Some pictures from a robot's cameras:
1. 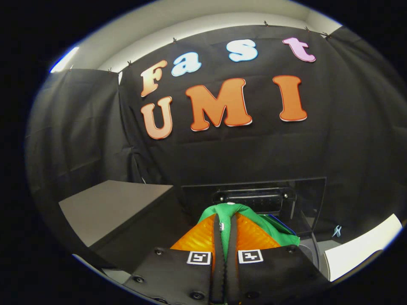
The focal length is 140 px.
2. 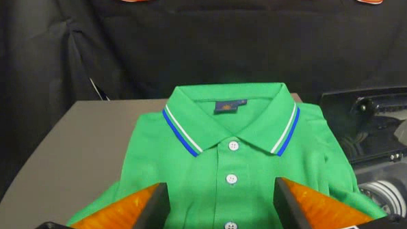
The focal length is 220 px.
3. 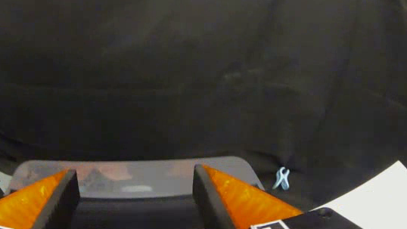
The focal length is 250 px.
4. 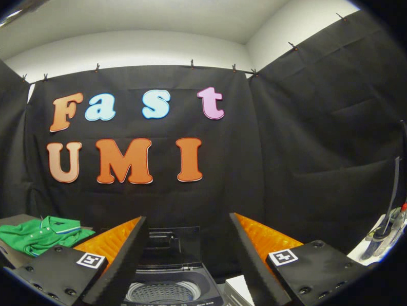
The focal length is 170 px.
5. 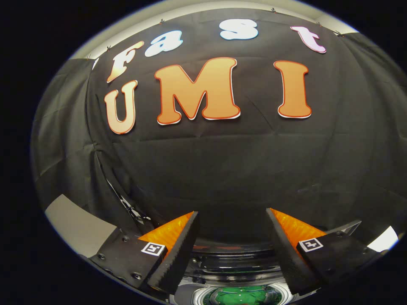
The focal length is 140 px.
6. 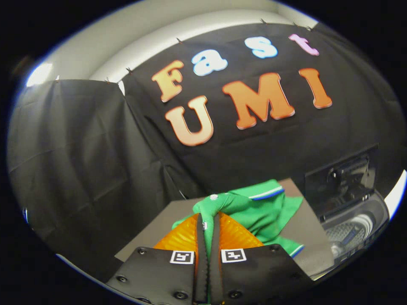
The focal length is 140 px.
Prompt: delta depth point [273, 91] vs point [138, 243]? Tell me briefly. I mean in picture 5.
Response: Looks like 16.2 inches.

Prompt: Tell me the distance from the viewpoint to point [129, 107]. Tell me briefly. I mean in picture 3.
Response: Close to 32.0 inches.

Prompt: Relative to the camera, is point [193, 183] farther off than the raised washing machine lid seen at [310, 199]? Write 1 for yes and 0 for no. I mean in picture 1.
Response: 1

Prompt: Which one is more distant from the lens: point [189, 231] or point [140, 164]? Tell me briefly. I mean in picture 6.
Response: That's point [140, 164].

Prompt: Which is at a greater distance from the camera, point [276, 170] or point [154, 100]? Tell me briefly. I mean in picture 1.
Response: Point [154, 100] lies farther out.

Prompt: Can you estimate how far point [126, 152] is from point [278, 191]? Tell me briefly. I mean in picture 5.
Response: Approximately 36.1 inches.

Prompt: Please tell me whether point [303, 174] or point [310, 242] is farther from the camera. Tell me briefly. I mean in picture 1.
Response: Point [303, 174].

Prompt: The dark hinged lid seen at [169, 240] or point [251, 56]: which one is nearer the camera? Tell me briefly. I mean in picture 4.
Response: The dark hinged lid seen at [169, 240] is closer.

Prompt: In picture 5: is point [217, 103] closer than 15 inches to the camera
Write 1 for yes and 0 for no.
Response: 0

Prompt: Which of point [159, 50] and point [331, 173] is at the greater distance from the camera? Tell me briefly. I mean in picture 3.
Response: Point [331, 173] is further away.

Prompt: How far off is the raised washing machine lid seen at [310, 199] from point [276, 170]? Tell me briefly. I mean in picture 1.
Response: 20.4 inches or so.

